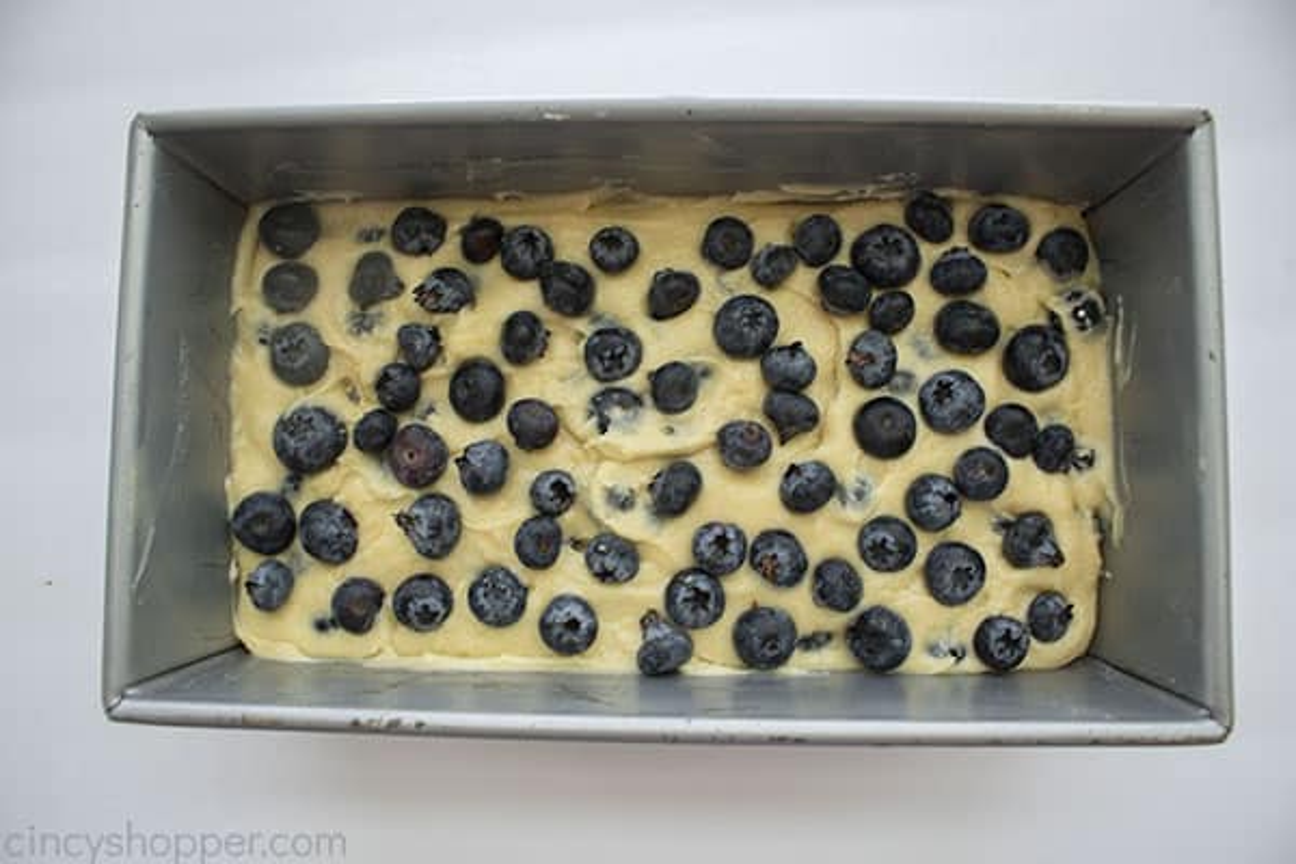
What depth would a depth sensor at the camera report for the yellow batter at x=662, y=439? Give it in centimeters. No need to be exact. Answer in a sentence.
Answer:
Seen from the camera, the yellow batter at x=662, y=439 lies at a depth of 35 cm.
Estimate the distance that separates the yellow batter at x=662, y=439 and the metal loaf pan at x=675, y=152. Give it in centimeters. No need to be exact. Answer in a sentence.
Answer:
Measured in 3D, the distance from the yellow batter at x=662, y=439 to the metal loaf pan at x=675, y=152 is 6 cm.
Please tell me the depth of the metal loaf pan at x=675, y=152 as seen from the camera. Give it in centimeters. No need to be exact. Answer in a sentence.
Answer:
Along the camera's viewing axis, the metal loaf pan at x=675, y=152 is 33 cm out.
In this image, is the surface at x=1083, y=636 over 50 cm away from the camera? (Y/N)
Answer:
N.
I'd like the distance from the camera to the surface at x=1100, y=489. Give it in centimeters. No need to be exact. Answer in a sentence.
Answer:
The camera's distance to the surface at x=1100, y=489 comes out to 35 cm.
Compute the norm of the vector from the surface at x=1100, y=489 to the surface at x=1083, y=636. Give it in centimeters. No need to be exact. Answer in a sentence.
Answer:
Taking depth into account, the surface at x=1100, y=489 and the surface at x=1083, y=636 are 3 cm apart.
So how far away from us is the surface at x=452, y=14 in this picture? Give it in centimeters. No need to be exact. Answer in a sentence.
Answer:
The camera's distance to the surface at x=452, y=14 comes out to 38 cm.
